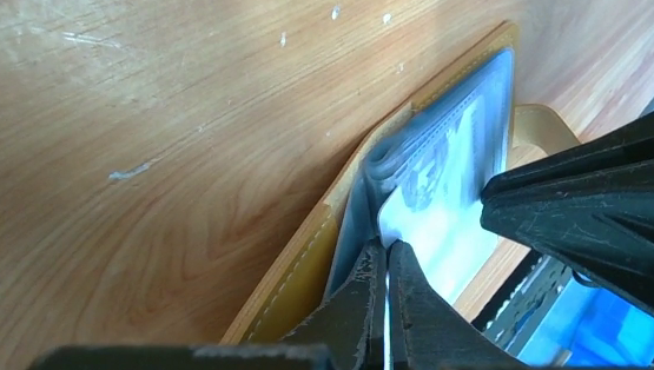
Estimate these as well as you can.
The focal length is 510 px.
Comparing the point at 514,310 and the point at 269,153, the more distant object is the point at 514,310.
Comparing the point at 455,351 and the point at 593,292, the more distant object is the point at 593,292.
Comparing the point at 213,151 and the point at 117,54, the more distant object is the point at 213,151.
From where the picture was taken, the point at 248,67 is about 10.0 cm away.
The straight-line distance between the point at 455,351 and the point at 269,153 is 6.0 cm.
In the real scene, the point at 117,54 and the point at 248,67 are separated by 2.5 cm, point to point.
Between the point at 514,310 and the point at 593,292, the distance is 43.6 cm.
